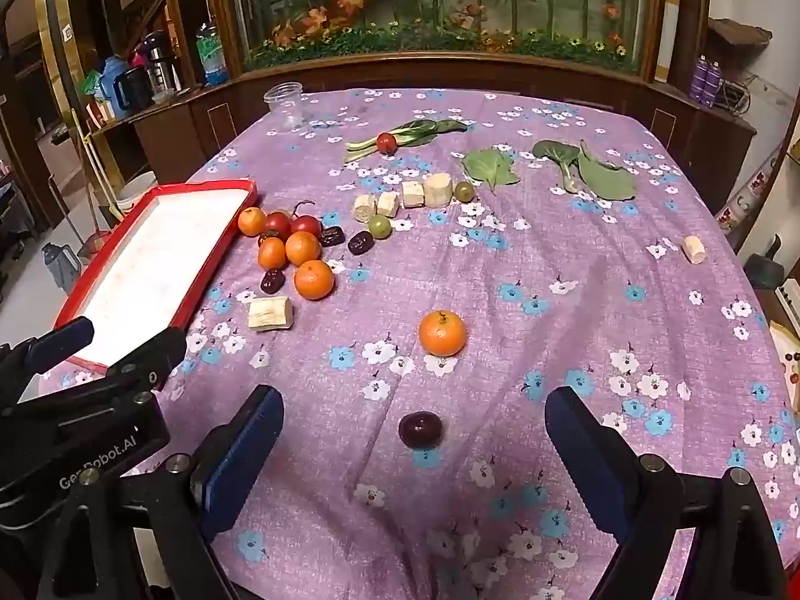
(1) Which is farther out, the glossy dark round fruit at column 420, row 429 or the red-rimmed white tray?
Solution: The red-rimmed white tray
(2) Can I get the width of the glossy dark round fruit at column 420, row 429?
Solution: 29 mm
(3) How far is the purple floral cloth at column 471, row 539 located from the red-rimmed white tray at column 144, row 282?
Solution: 425 mm
